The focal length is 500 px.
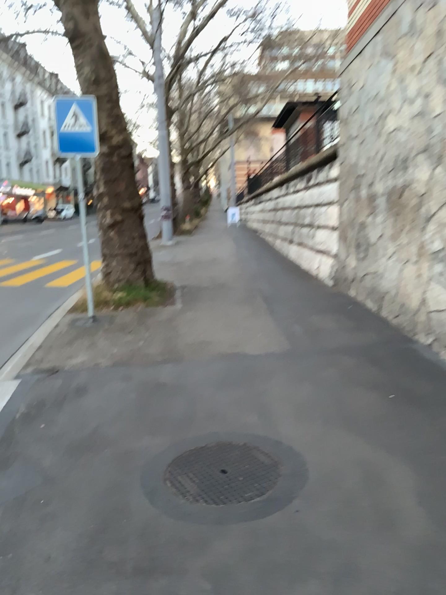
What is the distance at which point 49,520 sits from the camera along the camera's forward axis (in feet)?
8.21

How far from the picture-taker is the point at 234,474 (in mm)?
2799

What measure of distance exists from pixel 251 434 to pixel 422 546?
4.27 ft

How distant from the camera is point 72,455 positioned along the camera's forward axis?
3.12m

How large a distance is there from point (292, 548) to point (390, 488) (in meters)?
0.70

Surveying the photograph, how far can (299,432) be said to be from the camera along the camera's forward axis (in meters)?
3.25

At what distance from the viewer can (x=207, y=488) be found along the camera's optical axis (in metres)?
2.68

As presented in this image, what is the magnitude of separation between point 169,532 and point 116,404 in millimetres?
1647

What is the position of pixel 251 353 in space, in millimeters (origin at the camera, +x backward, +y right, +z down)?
(-4871, 283, 612)

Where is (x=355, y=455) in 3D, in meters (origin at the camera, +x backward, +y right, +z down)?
(-2.92, 0.79, 0.97)

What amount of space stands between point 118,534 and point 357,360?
9.10 ft

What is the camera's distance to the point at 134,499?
2.62 meters

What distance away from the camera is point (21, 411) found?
3.84m

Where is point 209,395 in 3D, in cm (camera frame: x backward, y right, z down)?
(-396, -10, 83)

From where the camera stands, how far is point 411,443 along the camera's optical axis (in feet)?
9.90

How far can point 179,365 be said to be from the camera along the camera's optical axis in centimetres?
471

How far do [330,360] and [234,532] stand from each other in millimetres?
2436
